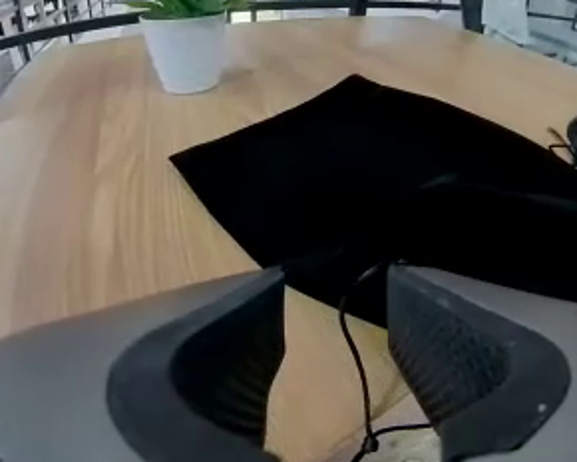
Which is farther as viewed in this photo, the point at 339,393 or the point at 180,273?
the point at 180,273

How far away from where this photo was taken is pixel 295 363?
15.6 centimetres

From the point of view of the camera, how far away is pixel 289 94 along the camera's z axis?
351 mm

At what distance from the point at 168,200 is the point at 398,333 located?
0.611ft

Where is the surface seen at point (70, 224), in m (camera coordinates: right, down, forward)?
(-0.163, 0.005, 0.213)

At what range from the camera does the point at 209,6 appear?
0.891 feet

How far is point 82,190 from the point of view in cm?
23.6

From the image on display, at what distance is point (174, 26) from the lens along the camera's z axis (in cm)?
27.3

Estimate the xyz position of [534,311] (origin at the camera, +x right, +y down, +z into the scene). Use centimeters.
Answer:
(5.9, 2.5, 6.3)

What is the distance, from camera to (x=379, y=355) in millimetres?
155

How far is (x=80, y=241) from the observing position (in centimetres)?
20.3

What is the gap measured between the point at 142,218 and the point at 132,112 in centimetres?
17.9

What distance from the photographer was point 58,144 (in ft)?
0.92

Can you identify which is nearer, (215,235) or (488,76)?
(215,235)

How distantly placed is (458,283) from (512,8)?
47.06 inches

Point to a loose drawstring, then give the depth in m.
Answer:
[359, 375], 0.150 m

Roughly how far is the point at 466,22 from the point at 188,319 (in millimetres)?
1158

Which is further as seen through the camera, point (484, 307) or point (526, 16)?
point (526, 16)
